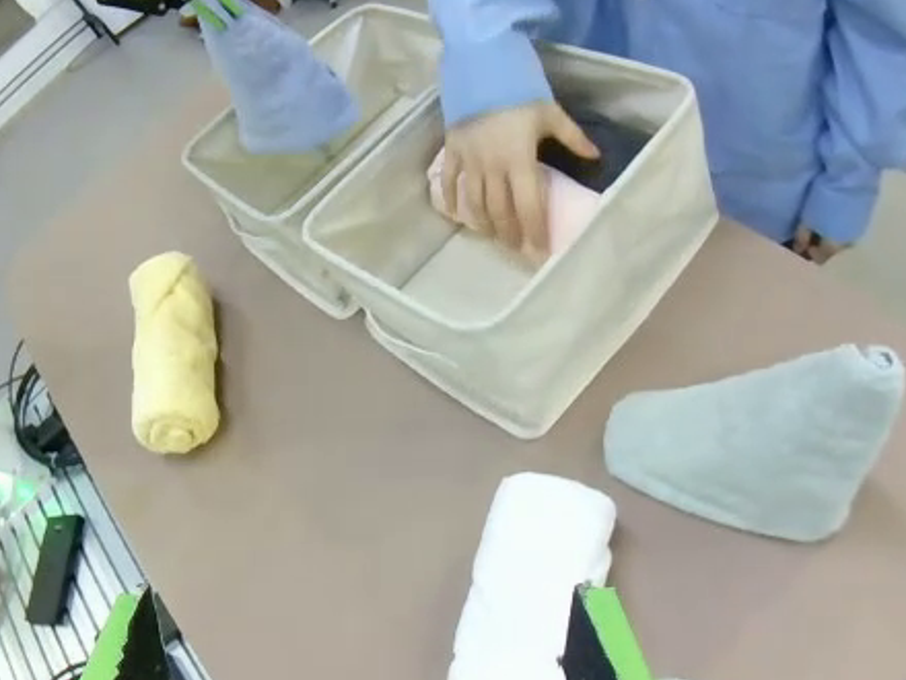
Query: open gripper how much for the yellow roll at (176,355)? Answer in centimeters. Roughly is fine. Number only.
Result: 9
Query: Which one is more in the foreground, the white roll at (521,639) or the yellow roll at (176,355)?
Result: white roll
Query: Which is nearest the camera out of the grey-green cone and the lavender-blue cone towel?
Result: grey-green cone
